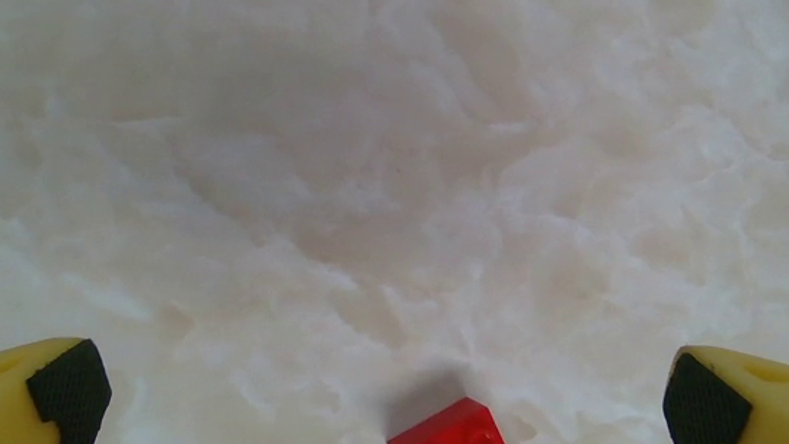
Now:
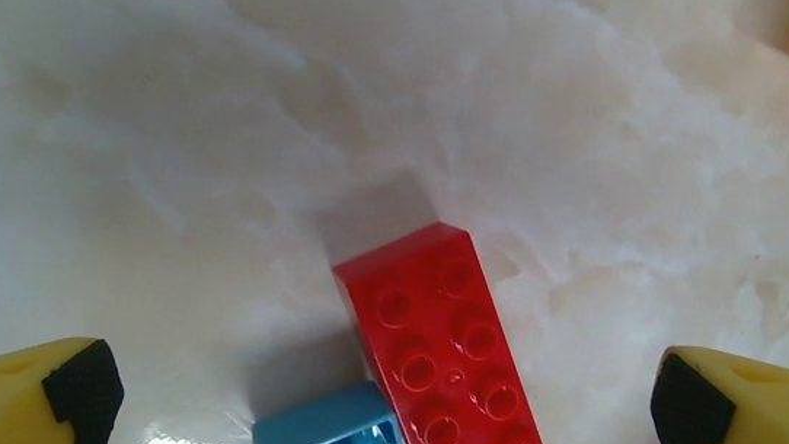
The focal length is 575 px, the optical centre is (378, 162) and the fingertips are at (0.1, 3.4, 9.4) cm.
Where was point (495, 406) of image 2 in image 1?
out of view
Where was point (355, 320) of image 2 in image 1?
out of view
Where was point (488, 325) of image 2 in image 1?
out of view
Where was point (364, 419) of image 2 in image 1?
out of view
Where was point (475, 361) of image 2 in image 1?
out of view
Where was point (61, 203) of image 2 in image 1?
[188, 406]
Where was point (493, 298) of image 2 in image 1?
out of view
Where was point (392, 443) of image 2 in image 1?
out of view
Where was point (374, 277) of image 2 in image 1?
out of view
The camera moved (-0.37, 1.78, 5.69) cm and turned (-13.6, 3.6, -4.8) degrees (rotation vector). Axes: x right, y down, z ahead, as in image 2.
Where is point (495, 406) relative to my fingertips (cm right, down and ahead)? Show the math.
In image 1: out of view, so can't triangulate
Depth by eye ~ 13.7 cm
Right of the camera = (x - centre x) * depth / focal length = (495 - 378) * 13.7 / 575 = 2.8 cm
Down from the camera = (y - centre y) * depth / focal length = (406 - 162) * 13.7 / 575 = 5.8 cm
Offset = (right, down, depth) - fingertips = (2.8, 5.8, 13.7) - (0.1, 3.4, 9.4) = (2.7, 2.4, 4.3) cm
Between the fingers? no
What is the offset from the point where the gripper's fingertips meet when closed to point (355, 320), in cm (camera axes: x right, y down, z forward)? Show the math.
In image 1: out of view, so can't triangulate
Depth by eye ~ 13.5 cm
Right of the camera = (x - centre x) * depth / focal length = (355 - 378) * 13.5 / 575 = -0.5 cm
Down from the camera = (y - centre y) * depth / focal length = (320 - 162) * 13.5 / 575 = 3.7 cm
Offset = (right, down, depth) - fingertips = (-0.5, 3.7, 13.5) - (0.1, 3.4, 9.4) = (-0.6, 0.3, 4.1) cm
Between the fingers? no
